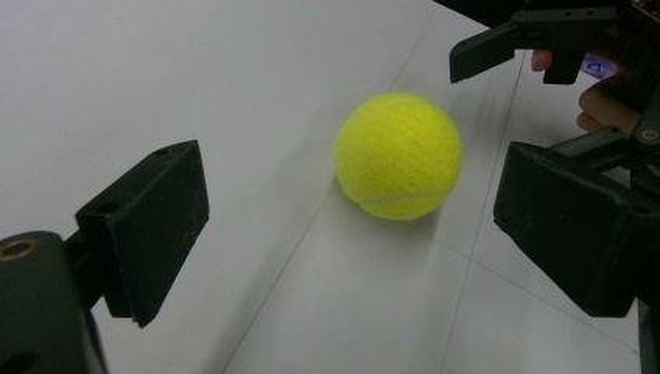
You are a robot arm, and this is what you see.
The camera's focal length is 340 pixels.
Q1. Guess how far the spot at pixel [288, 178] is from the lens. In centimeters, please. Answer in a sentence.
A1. The z-distance from the camera to the spot at pixel [288, 178] is 20.1 cm.

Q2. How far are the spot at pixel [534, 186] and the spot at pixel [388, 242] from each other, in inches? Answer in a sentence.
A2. Measured point to point, the spot at pixel [534, 186] and the spot at pixel [388, 242] are 4.7 in apart.

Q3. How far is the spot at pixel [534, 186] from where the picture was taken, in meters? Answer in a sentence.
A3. The camera sees the spot at pixel [534, 186] at a depth of 0.081 m.

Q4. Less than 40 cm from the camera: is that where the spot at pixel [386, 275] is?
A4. yep

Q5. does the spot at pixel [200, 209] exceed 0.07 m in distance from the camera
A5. yep

